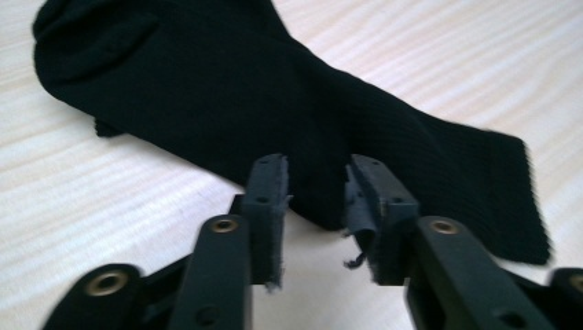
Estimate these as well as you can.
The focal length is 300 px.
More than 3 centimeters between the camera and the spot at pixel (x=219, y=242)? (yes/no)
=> yes
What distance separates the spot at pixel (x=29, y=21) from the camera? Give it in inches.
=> 7.0 inches
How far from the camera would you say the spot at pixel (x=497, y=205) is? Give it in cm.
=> 14.0 centimeters
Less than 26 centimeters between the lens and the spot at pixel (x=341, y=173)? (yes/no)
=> yes
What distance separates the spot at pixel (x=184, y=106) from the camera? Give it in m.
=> 0.153 meters
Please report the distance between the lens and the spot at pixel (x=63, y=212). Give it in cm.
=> 13.2 centimeters
